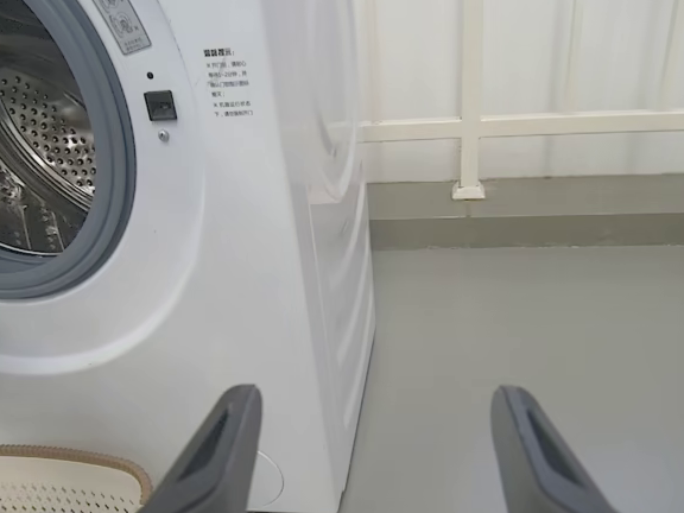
**Say which is nearer to the lens: the white railing at (666, 126) or the spot at pixel (316, 221). Answer in a sentence.**
Out of the white railing at (666, 126) and the spot at pixel (316, 221), closest to the camera is the spot at pixel (316, 221).

**What distance is the washing machine at (263, 239) from the camera at? Answer in a sentence.**
From the viewpoint of this photo, the washing machine at (263, 239) is 46.4 cm away.

**What depth would a depth sensor at the camera report for the spot at pixel (429, 160)? Answer in a sentence.**
The camera is separated from the spot at pixel (429, 160) by 130.8 cm.

**Please report how much more distance separates the camera from the spot at pixel (670, 413) than from the spot at pixel (329, 434). Answer in a sentence.**
Taking the spot at pixel (329, 434) as the reference, the spot at pixel (670, 413) is farther away by 15.8 cm.

**Camera distance of the spot at pixel (344, 81)? Answer in a sentence.**
The image puts the spot at pixel (344, 81) at a depth of 67.5 cm.

**How far off is the spot at pixel (59, 315) from whoever took this picture? Answer in a sentence.**
Relative to the camera, the spot at pixel (59, 315) sits at a depth of 55.6 cm.

**How far from the camera would you say the spot at pixel (650, 263) is? Answer in a sentence.**
In camera coordinates, the spot at pixel (650, 263) has a depth of 112.0 cm.

